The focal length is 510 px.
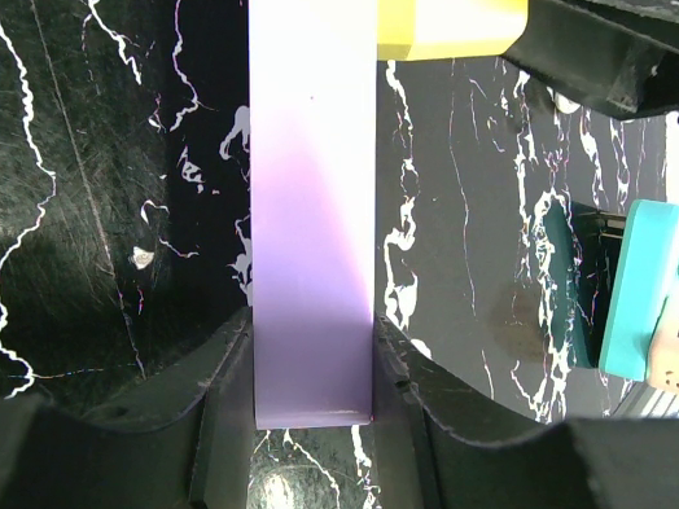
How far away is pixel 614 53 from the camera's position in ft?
0.57

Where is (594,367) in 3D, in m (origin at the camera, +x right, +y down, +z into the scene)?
(0.199, 0.088, 0.398)

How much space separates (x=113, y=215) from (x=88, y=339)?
3.5 cm

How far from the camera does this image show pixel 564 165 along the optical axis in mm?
334

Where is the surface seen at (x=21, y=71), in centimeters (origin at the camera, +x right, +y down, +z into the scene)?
(-7.8, -4.5, 12.0)

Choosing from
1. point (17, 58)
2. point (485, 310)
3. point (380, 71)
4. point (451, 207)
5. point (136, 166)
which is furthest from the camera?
point (485, 310)

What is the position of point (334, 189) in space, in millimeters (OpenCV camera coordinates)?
(-1, -16, 126)

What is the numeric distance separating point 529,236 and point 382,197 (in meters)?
0.13

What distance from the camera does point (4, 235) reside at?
4.71 inches

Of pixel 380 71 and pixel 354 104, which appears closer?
pixel 354 104

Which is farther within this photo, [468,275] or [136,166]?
[468,275]

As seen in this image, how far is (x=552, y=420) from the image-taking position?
0.35 metres

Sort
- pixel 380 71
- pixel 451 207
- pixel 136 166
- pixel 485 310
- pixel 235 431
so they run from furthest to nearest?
pixel 485 310
pixel 451 207
pixel 380 71
pixel 136 166
pixel 235 431

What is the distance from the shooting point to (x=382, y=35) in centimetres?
14.4

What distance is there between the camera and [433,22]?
0.477 feet

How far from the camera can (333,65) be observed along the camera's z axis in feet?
0.40

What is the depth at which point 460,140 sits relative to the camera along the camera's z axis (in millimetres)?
250

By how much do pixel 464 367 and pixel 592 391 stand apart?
0.639 ft

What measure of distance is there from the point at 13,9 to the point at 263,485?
164 mm

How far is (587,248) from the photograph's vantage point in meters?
0.37

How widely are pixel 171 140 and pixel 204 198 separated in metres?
0.02

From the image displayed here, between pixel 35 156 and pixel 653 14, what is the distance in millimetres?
152

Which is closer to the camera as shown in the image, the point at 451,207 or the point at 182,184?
the point at 182,184
